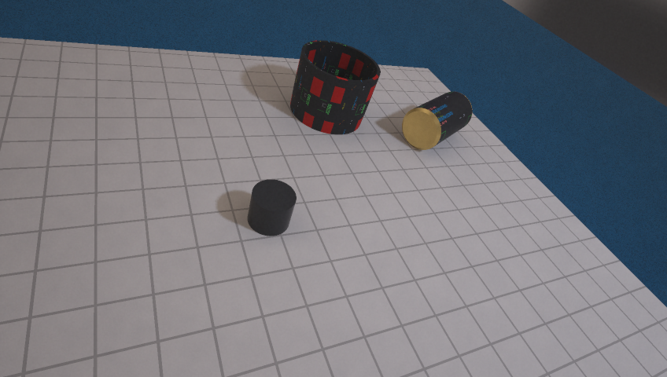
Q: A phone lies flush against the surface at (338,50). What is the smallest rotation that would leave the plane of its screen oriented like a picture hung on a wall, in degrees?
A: 0°
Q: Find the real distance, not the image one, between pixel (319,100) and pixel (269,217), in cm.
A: 21.7 centimetres
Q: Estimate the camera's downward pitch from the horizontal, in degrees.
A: 41°
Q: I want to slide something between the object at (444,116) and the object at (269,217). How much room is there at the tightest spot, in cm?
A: 26.0 centimetres
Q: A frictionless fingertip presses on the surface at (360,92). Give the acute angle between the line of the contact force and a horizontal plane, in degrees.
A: 0°
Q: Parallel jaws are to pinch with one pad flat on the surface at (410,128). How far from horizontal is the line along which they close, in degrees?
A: 0°
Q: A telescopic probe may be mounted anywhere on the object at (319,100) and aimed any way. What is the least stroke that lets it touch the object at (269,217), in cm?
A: 17.0 centimetres
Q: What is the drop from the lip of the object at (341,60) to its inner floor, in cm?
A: 8.2 centimetres
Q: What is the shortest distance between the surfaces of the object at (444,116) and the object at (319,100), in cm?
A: 5.9 centimetres
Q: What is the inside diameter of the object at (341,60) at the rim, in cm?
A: 10.8 centimetres
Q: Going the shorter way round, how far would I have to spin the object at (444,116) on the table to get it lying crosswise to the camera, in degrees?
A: 48°
